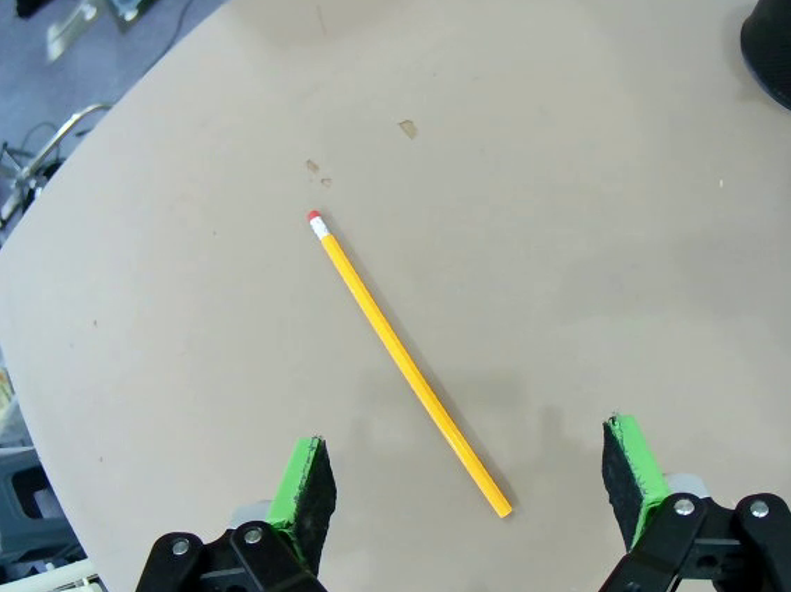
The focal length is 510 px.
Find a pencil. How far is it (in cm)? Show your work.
Position in the image: (407, 363)
Opposite edges: (309, 215), (507, 516)
Span in the image = √((507 - 309)² + (516 - 215)²) = 360 px
Actual span ≈ 18.5 cm
Distance = focal length · actual span / span in the image = 510 · 18.5 / 360 = 26.2 cm
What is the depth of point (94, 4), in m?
1.41
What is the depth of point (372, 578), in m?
0.24
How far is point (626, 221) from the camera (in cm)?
24.1
